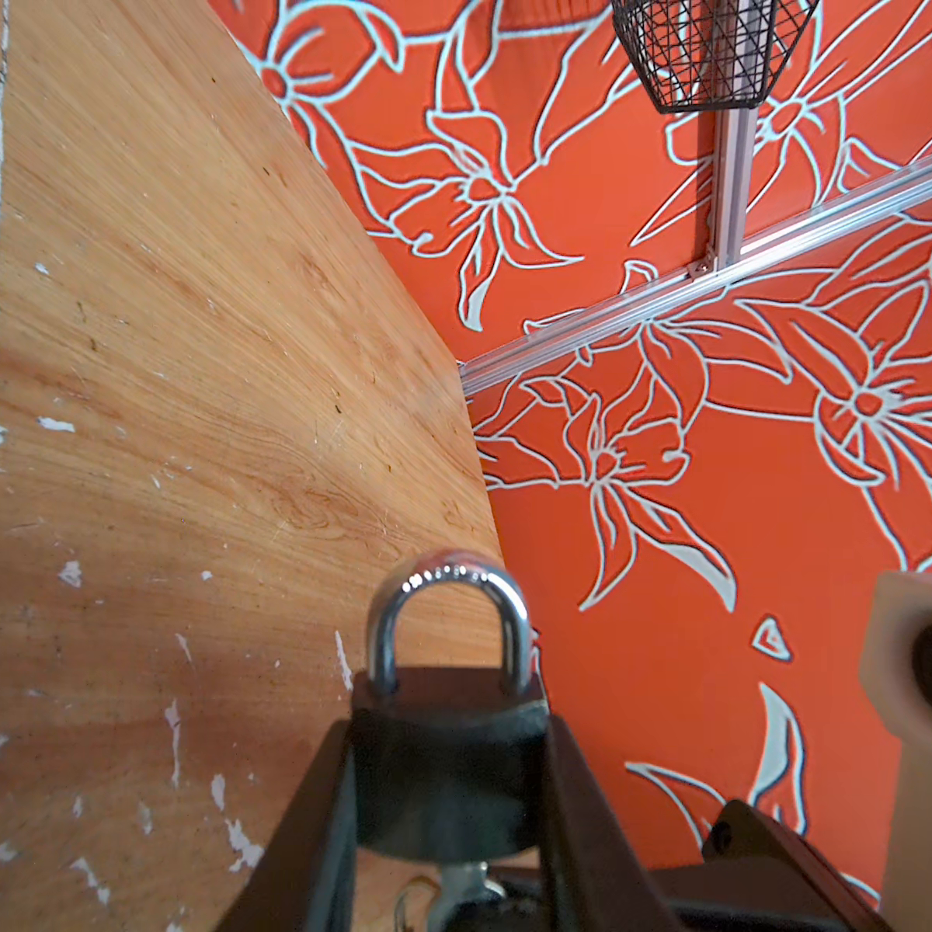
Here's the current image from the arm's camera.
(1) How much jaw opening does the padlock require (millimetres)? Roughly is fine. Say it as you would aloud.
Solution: thirty-two millimetres
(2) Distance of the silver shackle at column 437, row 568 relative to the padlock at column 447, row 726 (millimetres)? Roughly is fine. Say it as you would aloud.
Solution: twenty-three millimetres
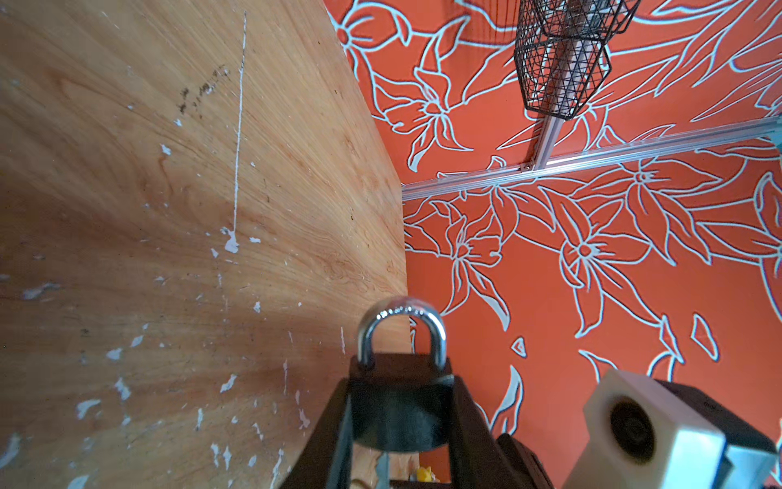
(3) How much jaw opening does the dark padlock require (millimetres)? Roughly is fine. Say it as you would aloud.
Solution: thirty-one millimetres
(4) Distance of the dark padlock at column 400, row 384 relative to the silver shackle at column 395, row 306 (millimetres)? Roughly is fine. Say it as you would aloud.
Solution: twenty-two millimetres
